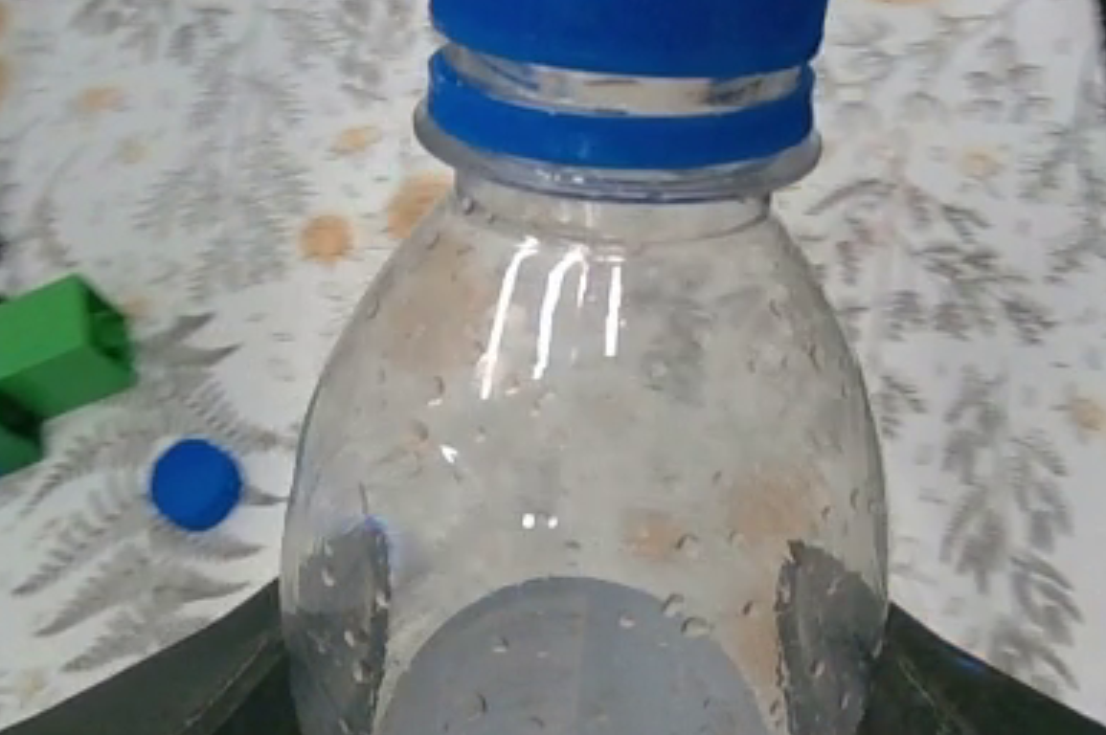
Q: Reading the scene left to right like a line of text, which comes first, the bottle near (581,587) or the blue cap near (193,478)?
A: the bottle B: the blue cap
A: B
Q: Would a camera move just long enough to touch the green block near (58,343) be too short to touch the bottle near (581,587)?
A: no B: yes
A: A
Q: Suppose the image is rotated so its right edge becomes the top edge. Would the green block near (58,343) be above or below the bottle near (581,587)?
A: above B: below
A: B
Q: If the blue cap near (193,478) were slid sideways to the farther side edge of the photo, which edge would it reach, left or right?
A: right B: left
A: A
